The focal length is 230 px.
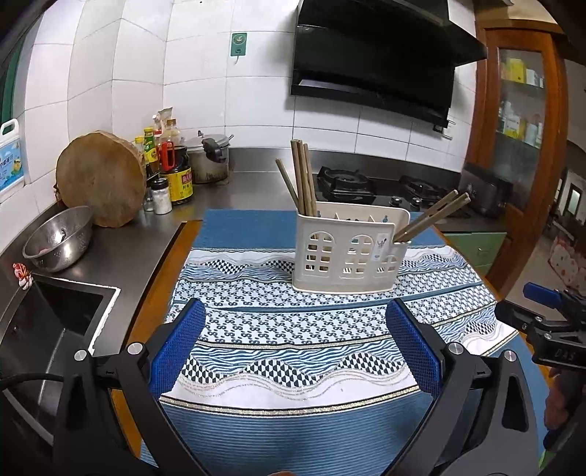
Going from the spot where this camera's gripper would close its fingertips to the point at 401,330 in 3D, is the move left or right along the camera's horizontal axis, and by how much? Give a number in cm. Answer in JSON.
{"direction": "right", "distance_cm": 4.6}

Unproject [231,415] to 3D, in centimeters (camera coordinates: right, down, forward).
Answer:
(-7.6, 21.1, 19.7)

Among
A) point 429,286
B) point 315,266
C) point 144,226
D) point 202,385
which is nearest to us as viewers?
point 202,385

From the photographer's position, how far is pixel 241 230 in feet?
1.766

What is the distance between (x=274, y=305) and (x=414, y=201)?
29.70 inches

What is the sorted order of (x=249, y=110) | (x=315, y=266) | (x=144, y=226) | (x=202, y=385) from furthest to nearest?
(x=249, y=110) → (x=144, y=226) → (x=315, y=266) → (x=202, y=385)

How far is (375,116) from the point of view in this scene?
998 mm

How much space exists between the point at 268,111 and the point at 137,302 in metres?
0.949

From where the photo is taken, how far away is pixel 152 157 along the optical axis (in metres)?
0.667

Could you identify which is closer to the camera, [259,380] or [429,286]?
[259,380]

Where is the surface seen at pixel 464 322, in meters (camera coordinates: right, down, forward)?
(0.323, 0.163, 0.320)

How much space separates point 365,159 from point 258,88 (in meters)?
0.646

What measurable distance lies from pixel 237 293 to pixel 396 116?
1.167 metres

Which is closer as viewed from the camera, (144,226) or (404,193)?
(144,226)

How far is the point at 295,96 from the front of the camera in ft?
3.006

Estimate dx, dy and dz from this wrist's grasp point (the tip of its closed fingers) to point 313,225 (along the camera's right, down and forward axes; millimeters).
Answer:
(26, -51, 189)

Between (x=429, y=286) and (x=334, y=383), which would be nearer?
(x=334, y=383)

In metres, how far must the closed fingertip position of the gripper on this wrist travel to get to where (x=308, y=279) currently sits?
0.246

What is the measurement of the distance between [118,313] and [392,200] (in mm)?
924

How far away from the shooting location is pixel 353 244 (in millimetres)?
331

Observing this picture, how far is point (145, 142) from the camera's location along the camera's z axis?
0.633 m

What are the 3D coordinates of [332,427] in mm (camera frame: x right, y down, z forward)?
(43, 224, 192)

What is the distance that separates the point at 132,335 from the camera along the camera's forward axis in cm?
26.8

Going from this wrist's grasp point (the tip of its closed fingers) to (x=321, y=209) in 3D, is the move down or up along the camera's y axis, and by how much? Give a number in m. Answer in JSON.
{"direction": "up", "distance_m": 0.080}

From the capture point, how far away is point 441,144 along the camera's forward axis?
1097 millimetres

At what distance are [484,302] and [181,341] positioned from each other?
0.560 meters

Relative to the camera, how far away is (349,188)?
2.862 feet
